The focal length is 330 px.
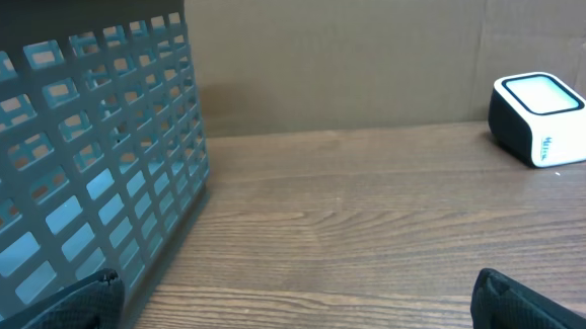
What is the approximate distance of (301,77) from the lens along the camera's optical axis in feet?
1.968

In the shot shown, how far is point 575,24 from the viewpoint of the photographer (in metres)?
0.481

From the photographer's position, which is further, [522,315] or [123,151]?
[123,151]

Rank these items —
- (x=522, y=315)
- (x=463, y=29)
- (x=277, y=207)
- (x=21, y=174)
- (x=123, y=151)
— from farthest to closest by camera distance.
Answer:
(x=463, y=29), (x=277, y=207), (x=123, y=151), (x=21, y=174), (x=522, y=315)

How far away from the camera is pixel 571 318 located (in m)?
0.065

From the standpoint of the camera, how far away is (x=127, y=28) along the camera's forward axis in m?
0.267

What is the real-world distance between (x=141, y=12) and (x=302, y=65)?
340 millimetres

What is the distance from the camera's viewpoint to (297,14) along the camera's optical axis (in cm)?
55.1

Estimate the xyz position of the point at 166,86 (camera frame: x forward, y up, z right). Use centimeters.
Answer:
(33.0, 7.8, -12.7)

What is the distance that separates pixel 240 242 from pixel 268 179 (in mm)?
136

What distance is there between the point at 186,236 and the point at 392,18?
1.468 feet

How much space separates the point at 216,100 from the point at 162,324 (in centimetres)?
45.8

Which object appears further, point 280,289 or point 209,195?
point 209,195

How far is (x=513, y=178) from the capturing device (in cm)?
41.1

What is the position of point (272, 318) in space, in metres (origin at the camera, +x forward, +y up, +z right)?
(0.283, -0.134, -0.018)

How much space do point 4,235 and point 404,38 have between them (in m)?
0.548

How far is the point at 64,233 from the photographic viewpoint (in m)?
0.204

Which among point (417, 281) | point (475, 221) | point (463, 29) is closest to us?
point (417, 281)

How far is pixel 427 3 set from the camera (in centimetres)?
50.5

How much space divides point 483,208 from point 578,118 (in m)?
0.170

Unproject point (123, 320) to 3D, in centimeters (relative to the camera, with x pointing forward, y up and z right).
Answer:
(27.7, -13.4, -14.6)

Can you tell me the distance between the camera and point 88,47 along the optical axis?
0.237 metres

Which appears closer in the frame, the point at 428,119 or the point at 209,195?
the point at 209,195
